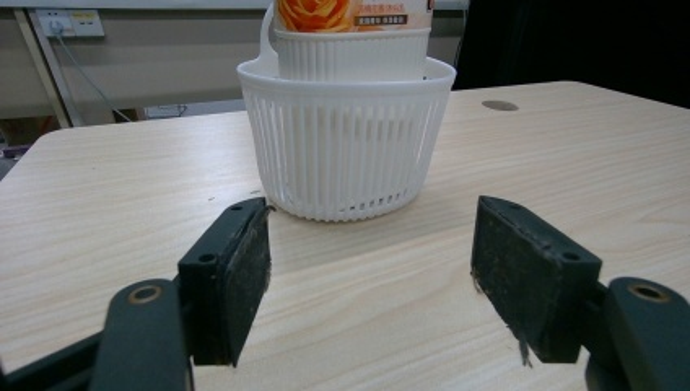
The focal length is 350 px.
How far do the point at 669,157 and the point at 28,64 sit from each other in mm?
1750

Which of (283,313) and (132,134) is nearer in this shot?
(283,313)

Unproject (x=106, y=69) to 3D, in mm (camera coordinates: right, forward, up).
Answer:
(-904, 1328, 483)

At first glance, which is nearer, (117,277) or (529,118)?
(117,277)

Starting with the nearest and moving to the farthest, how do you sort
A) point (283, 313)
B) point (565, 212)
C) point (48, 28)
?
point (283, 313)
point (565, 212)
point (48, 28)

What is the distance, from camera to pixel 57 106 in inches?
51.70

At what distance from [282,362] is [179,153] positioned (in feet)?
0.96

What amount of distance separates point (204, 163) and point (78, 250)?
15.3 centimetres

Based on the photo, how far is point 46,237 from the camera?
256mm

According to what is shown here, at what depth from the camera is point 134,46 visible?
1.32 m

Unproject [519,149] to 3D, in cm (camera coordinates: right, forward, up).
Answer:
(19.6, 39.4, 5.3)

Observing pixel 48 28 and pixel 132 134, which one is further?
pixel 48 28

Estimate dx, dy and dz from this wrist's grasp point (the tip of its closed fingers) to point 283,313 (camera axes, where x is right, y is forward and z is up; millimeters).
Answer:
(-45, 94, -61)

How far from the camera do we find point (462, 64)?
141.0 cm

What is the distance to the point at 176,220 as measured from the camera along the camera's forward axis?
0.28 m

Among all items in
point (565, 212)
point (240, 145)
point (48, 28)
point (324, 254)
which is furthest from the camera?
point (48, 28)

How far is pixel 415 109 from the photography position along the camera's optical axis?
234 mm

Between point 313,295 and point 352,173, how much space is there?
0.285ft

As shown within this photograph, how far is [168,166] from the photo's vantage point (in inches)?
14.31

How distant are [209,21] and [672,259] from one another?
1.54 m

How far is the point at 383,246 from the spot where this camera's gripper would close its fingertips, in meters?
0.15

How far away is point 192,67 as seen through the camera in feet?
4.70

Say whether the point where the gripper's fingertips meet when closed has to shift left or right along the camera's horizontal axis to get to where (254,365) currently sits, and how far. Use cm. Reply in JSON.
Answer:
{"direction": "left", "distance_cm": 5.6}

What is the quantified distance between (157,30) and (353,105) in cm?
143.3

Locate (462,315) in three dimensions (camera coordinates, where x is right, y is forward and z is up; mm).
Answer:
(70, 209, -71)

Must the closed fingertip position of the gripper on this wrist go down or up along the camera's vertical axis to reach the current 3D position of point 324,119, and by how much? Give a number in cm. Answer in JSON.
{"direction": "up", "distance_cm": 5.7}

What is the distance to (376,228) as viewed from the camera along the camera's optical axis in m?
0.28
